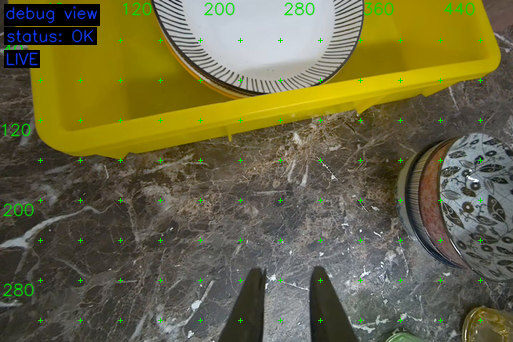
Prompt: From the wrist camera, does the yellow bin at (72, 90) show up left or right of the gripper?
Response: left

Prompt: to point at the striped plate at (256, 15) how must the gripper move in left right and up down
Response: left 1.1 inches, up 3.6 inches

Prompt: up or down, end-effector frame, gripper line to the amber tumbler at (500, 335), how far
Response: down 7.1 inches

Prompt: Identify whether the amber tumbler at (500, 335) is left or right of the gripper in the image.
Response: right

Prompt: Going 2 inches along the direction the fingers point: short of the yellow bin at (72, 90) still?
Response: yep

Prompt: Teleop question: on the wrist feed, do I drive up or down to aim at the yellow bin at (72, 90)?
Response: up

